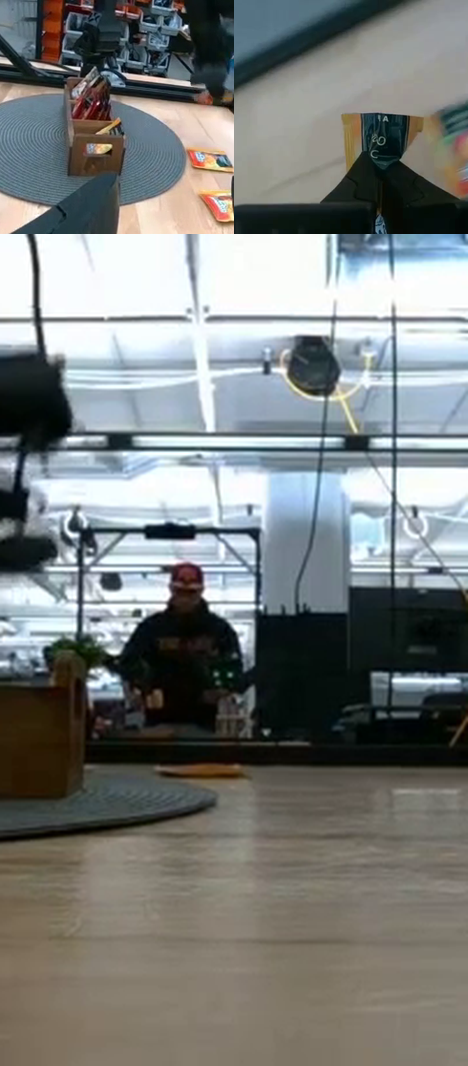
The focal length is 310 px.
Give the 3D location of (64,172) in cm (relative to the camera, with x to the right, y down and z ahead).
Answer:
(-7.4, 7.9, 44.9)

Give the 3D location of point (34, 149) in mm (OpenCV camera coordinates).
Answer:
(-126, 51, 490)

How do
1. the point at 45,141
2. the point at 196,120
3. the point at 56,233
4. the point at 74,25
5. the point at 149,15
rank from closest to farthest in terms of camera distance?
the point at 56,233
the point at 45,141
the point at 196,120
the point at 74,25
the point at 149,15

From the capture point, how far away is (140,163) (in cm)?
49.4

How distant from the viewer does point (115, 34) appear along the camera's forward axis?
70.6cm

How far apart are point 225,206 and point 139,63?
1821 millimetres

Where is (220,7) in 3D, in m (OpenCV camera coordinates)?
(0.157, -0.167, 0.457)

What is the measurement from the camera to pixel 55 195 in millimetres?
403

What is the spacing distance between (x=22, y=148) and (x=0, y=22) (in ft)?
11.463

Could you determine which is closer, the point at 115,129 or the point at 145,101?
the point at 115,129

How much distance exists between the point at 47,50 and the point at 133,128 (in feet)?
6.433

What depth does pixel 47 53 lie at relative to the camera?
2.416m

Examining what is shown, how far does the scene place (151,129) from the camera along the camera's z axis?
0.607 m

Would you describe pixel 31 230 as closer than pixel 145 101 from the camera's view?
Yes

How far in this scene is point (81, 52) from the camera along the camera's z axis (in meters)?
0.736

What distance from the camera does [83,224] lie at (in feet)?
0.213

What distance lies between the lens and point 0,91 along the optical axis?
0.664m

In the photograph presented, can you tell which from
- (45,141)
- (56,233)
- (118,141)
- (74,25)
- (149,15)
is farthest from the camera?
(149,15)

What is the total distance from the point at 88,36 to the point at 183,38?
1.543 m

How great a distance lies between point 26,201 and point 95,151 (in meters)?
0.113

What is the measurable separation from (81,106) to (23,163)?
130mm

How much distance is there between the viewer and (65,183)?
425 millimetres

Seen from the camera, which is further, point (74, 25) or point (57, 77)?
point (74, 25)
